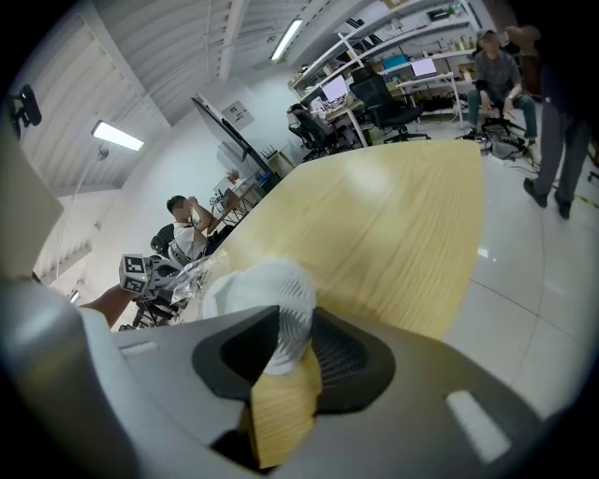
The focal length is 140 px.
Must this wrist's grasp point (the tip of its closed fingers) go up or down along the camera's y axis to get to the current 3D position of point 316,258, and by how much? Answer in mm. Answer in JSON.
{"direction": "up", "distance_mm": 25}

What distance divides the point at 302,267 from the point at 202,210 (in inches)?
59.76

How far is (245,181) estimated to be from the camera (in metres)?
2.048

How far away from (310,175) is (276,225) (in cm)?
21.0

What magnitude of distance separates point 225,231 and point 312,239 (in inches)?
66.83

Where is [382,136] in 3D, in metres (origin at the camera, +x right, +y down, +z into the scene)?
(1.453, -1.754, 1.924)

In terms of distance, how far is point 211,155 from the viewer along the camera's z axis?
98.10 inches

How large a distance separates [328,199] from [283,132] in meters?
3.586

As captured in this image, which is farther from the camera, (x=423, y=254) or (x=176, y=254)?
(x=176, y=254)

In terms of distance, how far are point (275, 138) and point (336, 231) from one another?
352.7 centimetres

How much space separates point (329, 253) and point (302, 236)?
0.238 ft

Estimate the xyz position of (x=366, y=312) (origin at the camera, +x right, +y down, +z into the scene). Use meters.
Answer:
(0.061, 0.067, 0.110)

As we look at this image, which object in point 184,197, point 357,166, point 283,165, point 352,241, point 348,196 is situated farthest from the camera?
point 283,165

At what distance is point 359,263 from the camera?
0.478 ft

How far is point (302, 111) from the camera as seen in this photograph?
5.783 feet

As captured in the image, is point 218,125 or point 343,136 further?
point 343,136

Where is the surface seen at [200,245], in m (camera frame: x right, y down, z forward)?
(-1.052, 0.086, 1.359)

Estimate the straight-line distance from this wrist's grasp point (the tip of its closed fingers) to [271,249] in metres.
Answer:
0.177

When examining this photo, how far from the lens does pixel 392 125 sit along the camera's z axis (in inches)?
46.22

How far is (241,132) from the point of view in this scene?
97.51 inches

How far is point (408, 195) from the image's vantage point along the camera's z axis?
6.15 inches

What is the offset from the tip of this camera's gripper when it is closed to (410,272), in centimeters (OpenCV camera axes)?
(10.8, -2.1, 0.0)

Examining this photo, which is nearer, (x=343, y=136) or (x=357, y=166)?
(x=357, y=166)

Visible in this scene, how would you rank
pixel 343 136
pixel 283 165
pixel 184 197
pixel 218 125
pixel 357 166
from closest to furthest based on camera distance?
pixel 357 166 → pixel 218 125 → pixel 184 197 → pixel 343 136 → pixel 283 165

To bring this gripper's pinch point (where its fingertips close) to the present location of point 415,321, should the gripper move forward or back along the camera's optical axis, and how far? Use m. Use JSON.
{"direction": "back", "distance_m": 0.025}

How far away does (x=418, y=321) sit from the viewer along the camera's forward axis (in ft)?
0.262

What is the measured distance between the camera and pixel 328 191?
0.287 m
